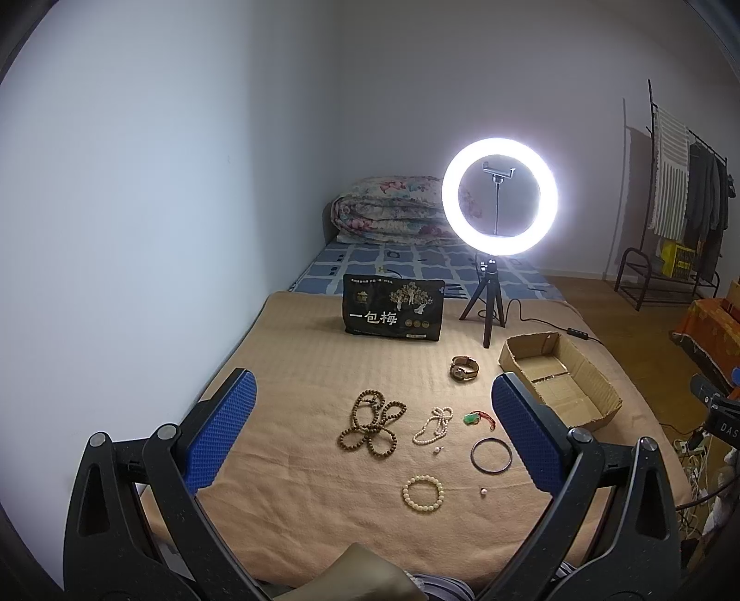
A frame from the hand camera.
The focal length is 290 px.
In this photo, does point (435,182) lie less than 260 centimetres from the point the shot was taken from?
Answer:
yes
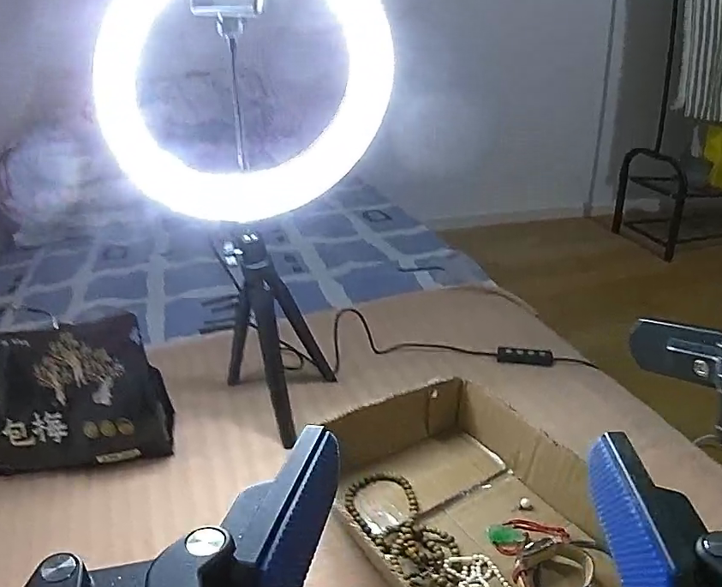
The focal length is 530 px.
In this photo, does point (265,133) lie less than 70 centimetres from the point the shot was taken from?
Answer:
no
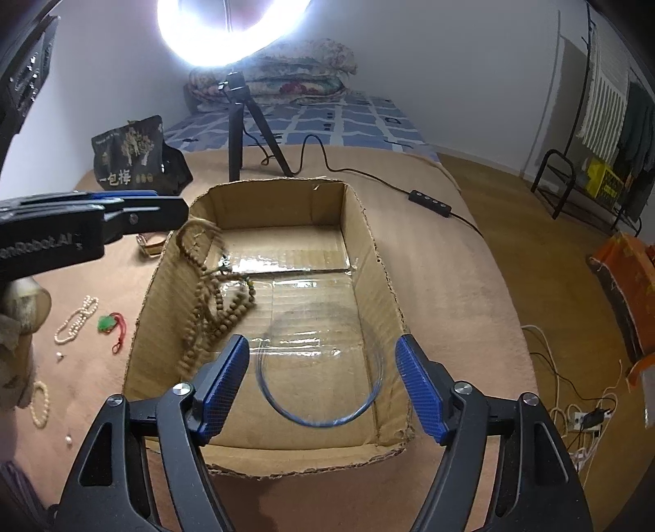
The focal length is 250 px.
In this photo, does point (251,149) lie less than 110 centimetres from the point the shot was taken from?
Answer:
yes
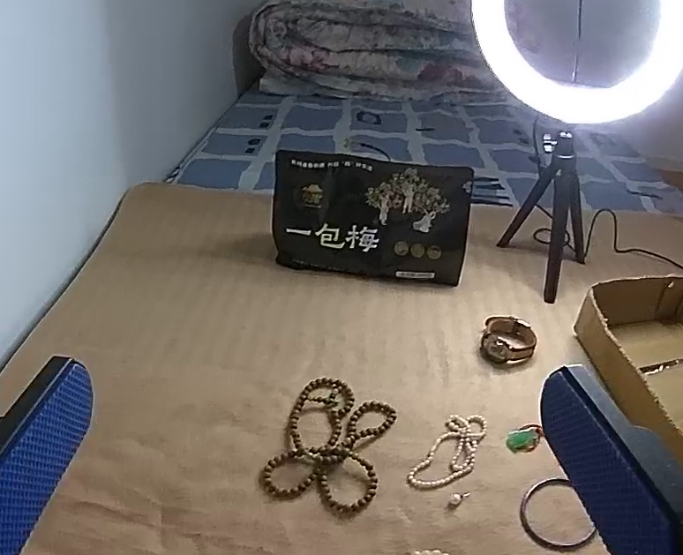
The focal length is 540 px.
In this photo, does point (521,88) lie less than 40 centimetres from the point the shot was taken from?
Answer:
no
